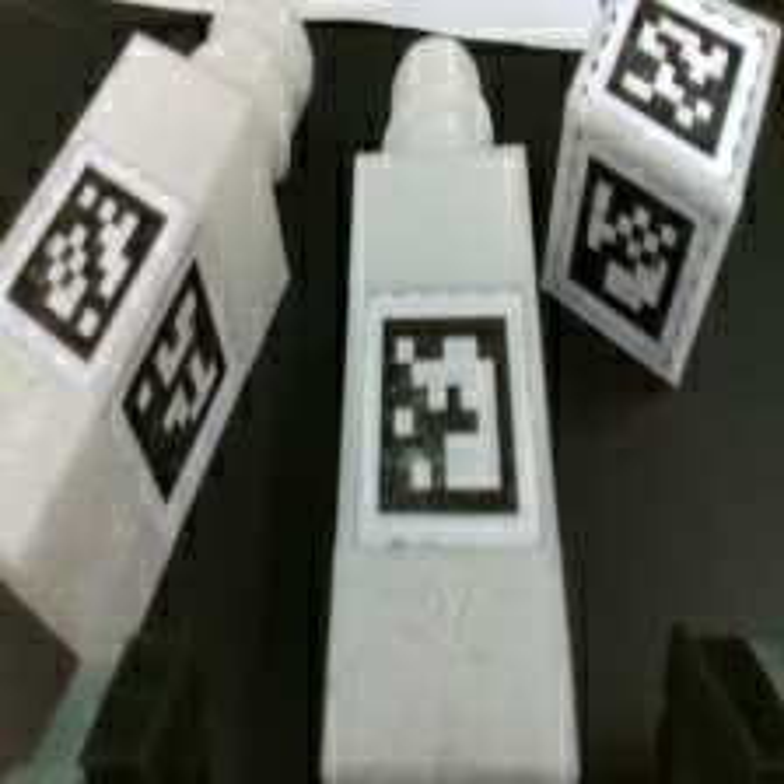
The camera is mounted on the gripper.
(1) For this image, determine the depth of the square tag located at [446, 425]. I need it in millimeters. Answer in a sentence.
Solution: Seen from the camera, the square tag located at [446, 425] lies at a depth of 81 mm.
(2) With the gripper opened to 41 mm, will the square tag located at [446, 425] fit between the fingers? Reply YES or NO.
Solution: YES
